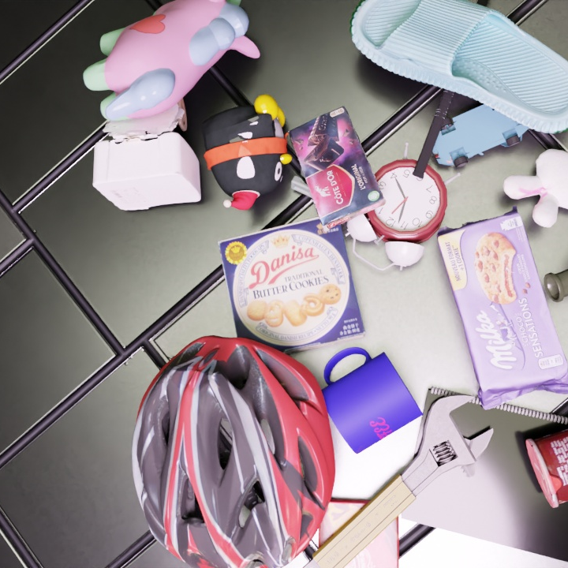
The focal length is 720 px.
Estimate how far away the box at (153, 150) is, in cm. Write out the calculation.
Endpoints: (180, 101), (180, 203)
Physical span ≈ 11.9 cm
Span in the image = 203 − 101 = 102 px
Depth = focal length × physical span ÷ span in the image = 720 × 11.9 ÷ 102 = 84.0 cm
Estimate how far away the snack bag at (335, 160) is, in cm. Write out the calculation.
Endpoints: (314, 119), (354, 216)
Physical span ≈ 12.0 cm
Span in the image = √((354 − 314)² + (216 − 119)²) = 105 px
Depth = focal length × physical span ÷ span in the image = 720 × 12.0 ÷ 105 = 82.3 cm
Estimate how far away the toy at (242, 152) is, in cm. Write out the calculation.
Endpoints: (211, 116), (250, 208)
Physical span ≈ 11.4 cm
Span in the image = √((250 − 211)² + (208 − 116)²) = 100 px
Depth = focal length × physical span ÷ span in the image = 720 × 11.4 ÷ 100 = 82.1 cm
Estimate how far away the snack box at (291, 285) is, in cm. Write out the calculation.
Endpoints: (279, 226), (306, 349)
Physical span ≈ 14.5 cm
Span in the image = √((306 − 279)² + (349 − 226)²) = 126 px
Depth = focal length × physical span ÷ span in the image = 720 × 14.5 ÷ 126 = 82.9 cm
